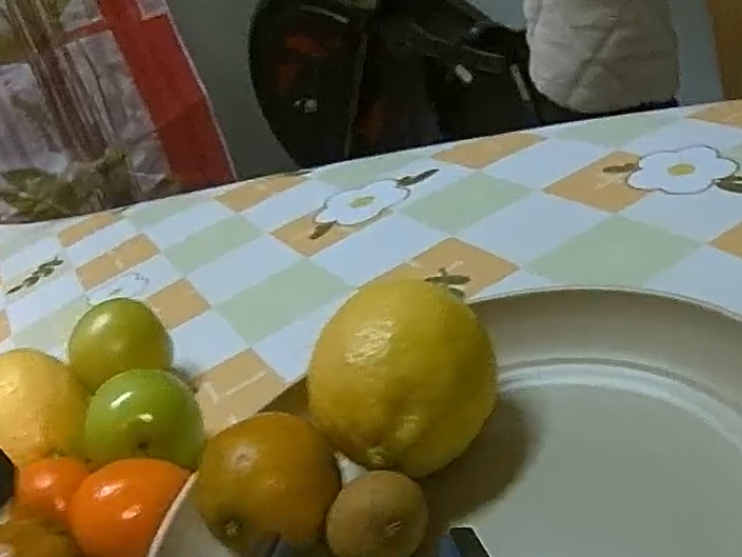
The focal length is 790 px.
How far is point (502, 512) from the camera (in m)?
0.218
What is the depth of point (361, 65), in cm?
122.5
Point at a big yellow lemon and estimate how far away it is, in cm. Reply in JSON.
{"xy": [405, 374], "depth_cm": 21.2}
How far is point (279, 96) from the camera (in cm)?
145.0
